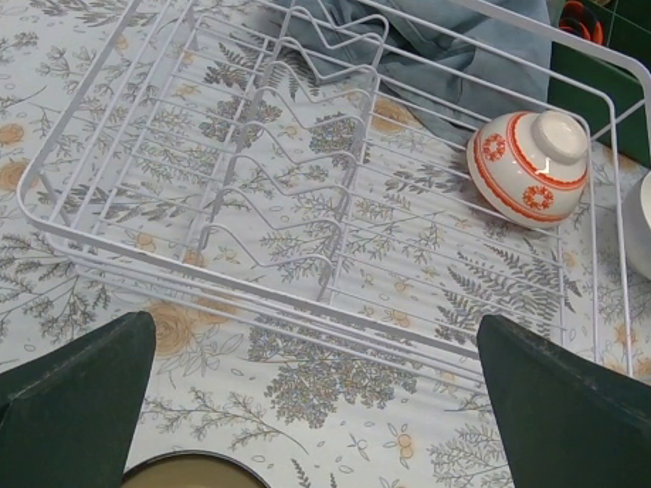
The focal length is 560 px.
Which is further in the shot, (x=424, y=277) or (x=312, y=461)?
(x=424, y=277)

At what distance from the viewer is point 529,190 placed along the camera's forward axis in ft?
1.513

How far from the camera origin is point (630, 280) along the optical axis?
0.513 meters

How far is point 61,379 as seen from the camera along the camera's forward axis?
0.096 meters

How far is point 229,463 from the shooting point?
0.297 m

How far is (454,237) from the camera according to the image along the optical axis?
0.484m

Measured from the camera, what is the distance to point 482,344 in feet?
0.494

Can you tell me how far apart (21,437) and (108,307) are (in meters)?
0.315

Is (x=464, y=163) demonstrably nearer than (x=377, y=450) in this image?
No

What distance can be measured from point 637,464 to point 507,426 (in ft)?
0.177

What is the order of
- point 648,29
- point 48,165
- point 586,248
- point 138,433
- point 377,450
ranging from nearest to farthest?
point 138,433, point 377,450, point 48,165, point 586,248, point 648,29

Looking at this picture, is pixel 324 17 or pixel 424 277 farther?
pixel 324 17

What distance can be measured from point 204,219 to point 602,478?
376 millimetres

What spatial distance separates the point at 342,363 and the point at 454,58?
293 millimetres

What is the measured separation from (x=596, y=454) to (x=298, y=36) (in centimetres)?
48.0

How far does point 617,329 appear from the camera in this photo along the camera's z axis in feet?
1.583

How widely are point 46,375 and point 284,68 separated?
1.536ft

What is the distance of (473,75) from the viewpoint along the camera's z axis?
19.82 inches

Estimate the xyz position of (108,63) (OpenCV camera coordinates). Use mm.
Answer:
(-186, -155, 478)

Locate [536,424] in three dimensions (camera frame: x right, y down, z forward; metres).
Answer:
(0.043, 0.037, 0.111)

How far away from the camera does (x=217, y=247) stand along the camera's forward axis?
1.387 feet

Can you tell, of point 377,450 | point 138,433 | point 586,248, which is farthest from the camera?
point 586,248

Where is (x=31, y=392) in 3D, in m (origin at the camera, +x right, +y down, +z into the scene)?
(-0.048, 0.024, 0.089)
